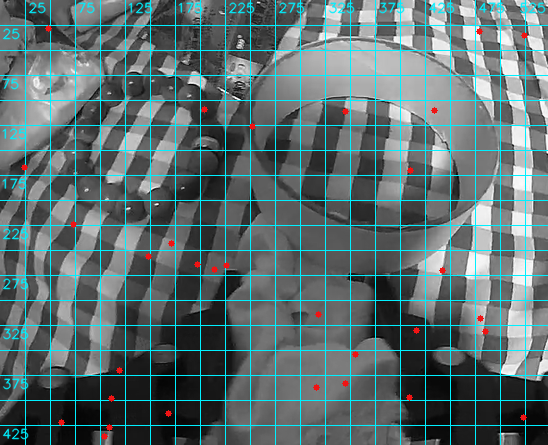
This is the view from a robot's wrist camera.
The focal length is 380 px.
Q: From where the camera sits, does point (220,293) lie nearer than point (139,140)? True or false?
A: True
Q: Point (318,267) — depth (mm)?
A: 113 millimetres
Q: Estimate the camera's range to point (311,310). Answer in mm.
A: 100 millimetres
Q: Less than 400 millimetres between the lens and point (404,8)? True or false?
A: True
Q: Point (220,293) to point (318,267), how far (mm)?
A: 30 millimetres
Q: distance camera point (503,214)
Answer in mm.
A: 127 millimetres
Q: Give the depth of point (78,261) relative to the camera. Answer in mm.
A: 139 millimetres
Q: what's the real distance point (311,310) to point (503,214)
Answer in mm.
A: 86 millimetres
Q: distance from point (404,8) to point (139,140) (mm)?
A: 147 millimetres
